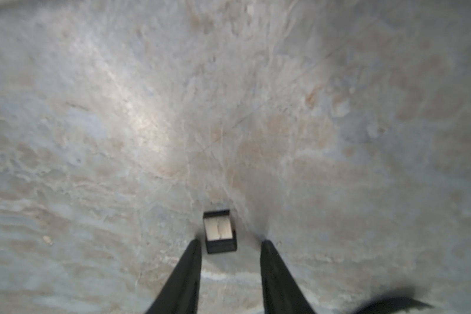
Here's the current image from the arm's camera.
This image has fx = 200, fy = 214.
Q: Quick one: depth of the wireless mouse receiver located at <219, 231>? Round it. Reply in plain English.
A: The wireless mouse receiver located at <219, 231> sits 9 cm from the camera.
Q: In this camera frame, is the wireless mouse receiver located at <219, 231> above or below where the gripper is pointing, i.e. should it move up or down? Reply in plain English.
A: In the wrist camera frame, the gripper points at the wireless mouse receiver located at <219, 231> by going up.
